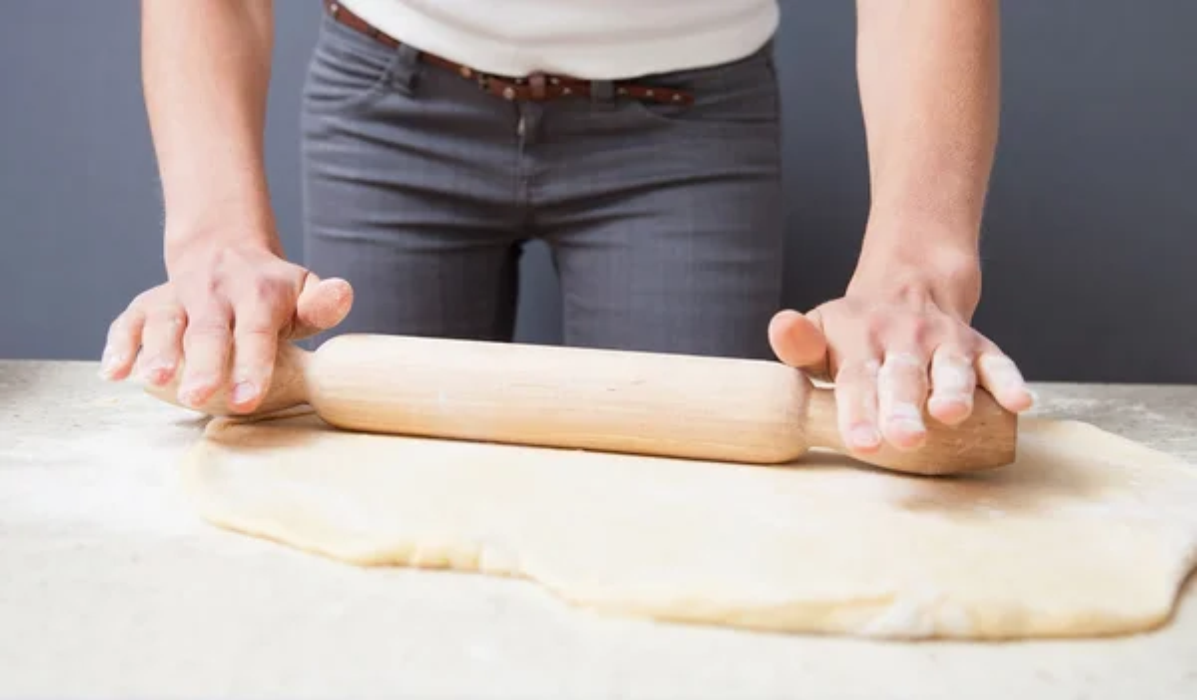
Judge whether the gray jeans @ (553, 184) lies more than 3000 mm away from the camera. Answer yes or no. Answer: No
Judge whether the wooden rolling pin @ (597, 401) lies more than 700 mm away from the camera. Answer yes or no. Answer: Yes
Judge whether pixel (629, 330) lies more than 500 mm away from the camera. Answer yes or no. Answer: Yes
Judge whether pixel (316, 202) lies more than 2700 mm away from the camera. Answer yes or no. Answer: No
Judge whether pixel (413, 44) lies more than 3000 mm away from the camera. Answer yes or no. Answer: No
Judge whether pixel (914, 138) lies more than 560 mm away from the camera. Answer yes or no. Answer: Yes
